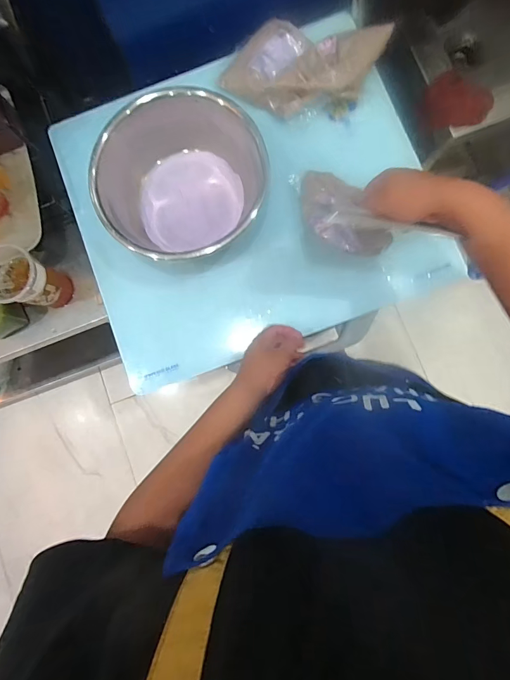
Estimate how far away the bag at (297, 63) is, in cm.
65.8
